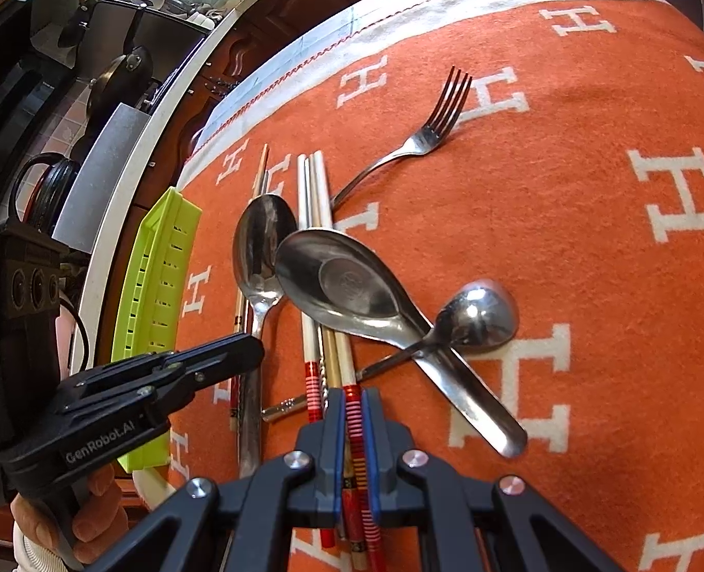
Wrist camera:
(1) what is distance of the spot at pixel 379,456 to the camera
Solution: 7.6 cm
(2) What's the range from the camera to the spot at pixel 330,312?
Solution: 13.6 cm
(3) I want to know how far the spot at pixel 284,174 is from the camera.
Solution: 23.0 cm
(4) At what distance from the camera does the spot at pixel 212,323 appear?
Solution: 23.3 cm
